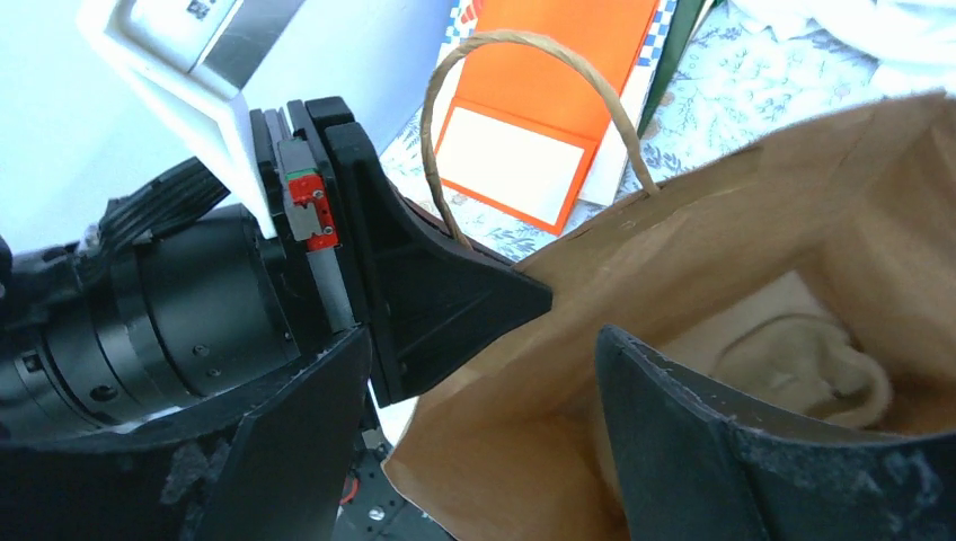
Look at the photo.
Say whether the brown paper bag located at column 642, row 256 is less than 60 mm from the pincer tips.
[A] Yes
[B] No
B
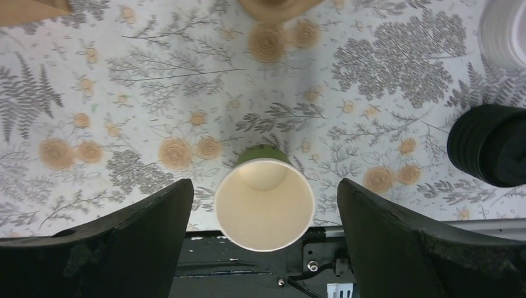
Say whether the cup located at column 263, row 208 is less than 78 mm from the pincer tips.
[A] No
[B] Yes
A
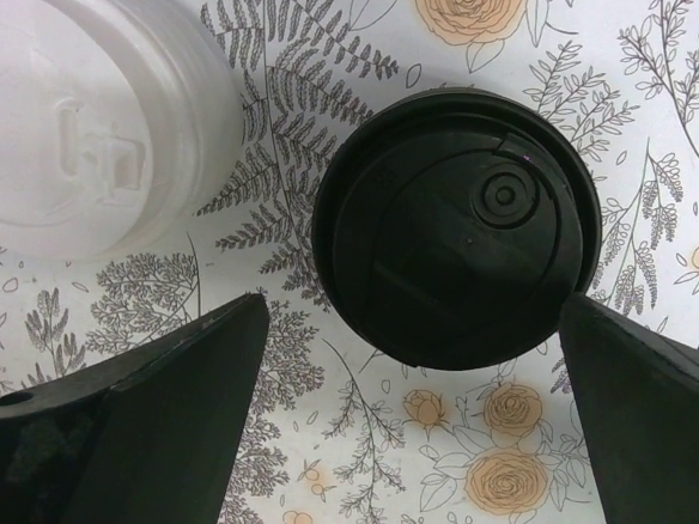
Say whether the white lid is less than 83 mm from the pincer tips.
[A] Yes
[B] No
B
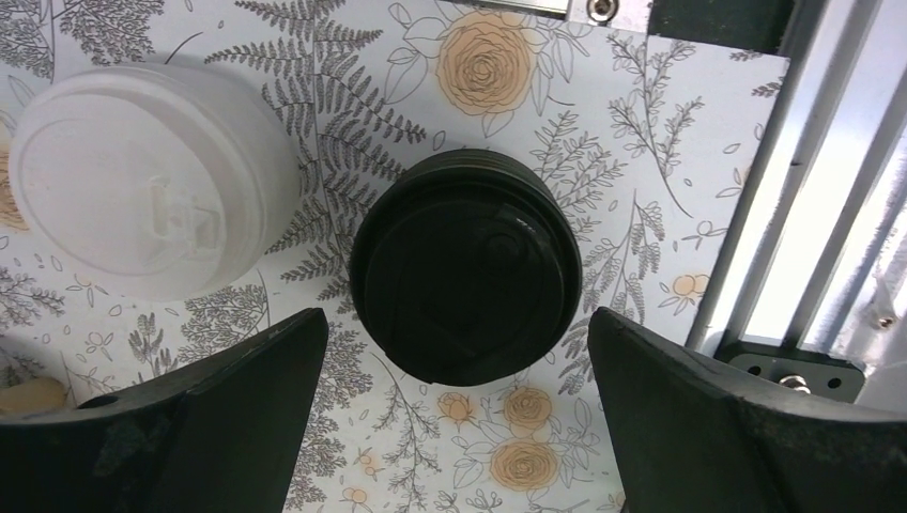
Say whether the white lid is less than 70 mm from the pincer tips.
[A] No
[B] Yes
A
